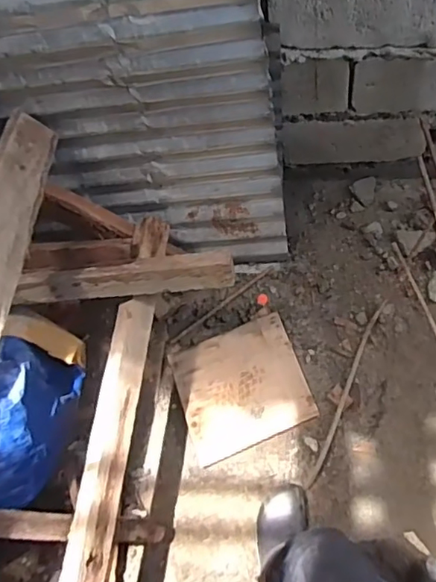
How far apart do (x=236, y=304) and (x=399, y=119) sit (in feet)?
2.13

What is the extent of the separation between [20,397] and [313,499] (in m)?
0.67

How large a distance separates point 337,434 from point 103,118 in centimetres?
89.1

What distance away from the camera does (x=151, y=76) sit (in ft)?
3.32

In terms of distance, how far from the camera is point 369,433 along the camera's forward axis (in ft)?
4.21

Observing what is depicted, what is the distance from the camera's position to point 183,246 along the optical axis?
1.40m

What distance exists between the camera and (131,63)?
98.7 cm

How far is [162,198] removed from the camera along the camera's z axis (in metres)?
1.29

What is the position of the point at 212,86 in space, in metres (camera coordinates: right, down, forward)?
(-0.012, -0.412, 1.030)

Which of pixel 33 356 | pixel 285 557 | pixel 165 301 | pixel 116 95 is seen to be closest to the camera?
pixel 285 557

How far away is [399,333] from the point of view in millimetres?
1341

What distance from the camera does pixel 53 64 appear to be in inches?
38.91

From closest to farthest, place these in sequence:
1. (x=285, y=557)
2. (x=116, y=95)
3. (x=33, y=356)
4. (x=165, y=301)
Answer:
(x=285, y=557) < (x=116, y=95) < (x=33, y=356) < (x=165, y=301)

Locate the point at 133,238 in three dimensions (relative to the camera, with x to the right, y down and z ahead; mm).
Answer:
(-189, -127, 1255)

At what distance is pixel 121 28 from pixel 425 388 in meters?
1.04

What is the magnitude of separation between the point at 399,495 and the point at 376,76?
0.94 m

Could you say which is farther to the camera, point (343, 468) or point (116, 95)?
point (343, 468)

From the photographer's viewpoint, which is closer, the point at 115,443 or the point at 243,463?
the point at 115,443

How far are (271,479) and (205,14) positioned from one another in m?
1.02

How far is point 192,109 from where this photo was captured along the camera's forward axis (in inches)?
43.01

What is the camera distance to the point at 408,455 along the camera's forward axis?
4.116 feet

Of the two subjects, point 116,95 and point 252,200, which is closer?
point 116,95

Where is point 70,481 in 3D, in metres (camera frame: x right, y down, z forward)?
(-0.321, 0.414, 1.348)
